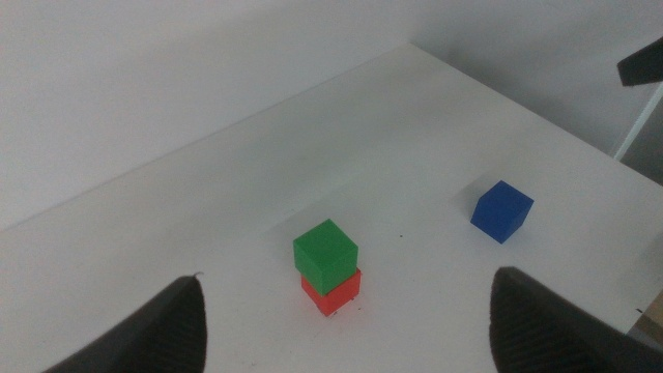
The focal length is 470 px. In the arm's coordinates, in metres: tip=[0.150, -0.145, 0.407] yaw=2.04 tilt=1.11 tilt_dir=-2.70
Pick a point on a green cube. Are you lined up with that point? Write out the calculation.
Green cube: at (325, 250)
Spot straight below the gripper: below the image
Offset right in the image ≈ 0.005 m
Offset up in the image ≈ 0.227 m
Image right, in the arm's axes = (cos(yaw), sin(yaw)) = (cos(2.04), sin(2.04)) = (-0.452, 0.892)
Image up, in the arm's axes = (-sin(yaw), cos(yaw)) = (-0.892, -0.452)
Move = offset right × image right + offset up × image up = 0.005 × (-0.452, 0.892) + 0.227 × (-0.892, -0.452) = (-0.205, -0.098) m
Goal = tip + move = (0.150, -0.145) + (-0.205, -0.098) = (-0.055, -0.243) m
Length of the move = √((-0.205)² + (-0.098)²) = 0.227 m
Lined up (within 0.02 m)? 0.227 ≥ 0.02, so no
